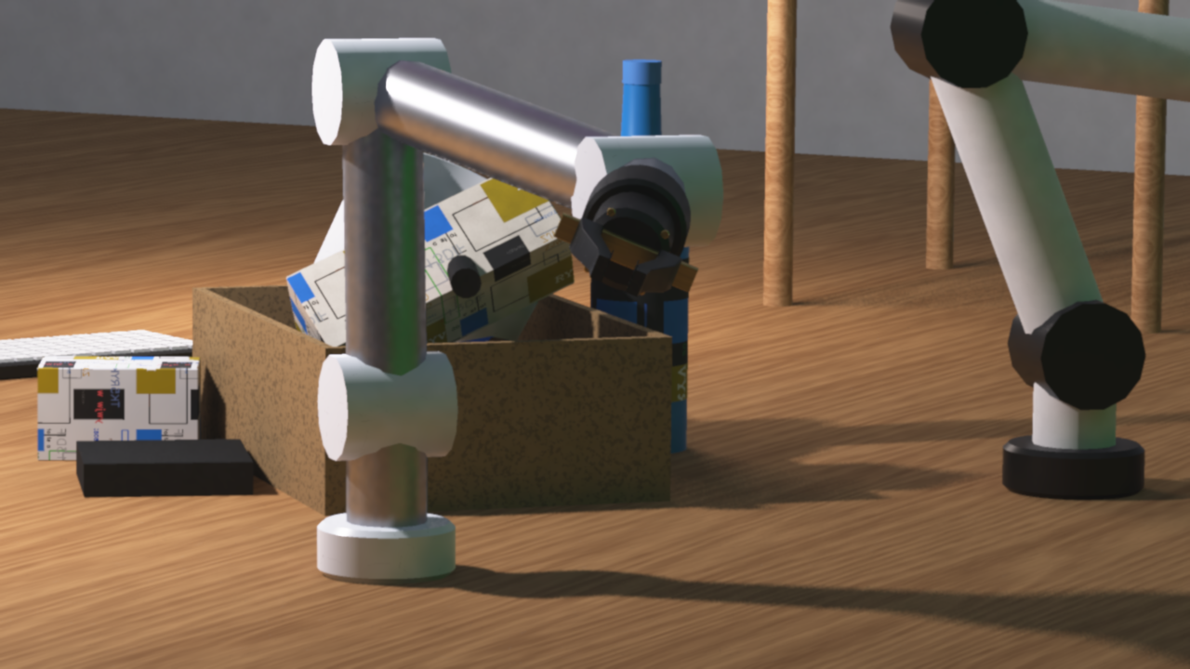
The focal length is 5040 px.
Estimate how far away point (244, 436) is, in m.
3.776
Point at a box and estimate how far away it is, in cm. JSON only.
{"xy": [164, 468], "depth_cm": 364.5}
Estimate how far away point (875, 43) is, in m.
6.421
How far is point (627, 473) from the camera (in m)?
3.639
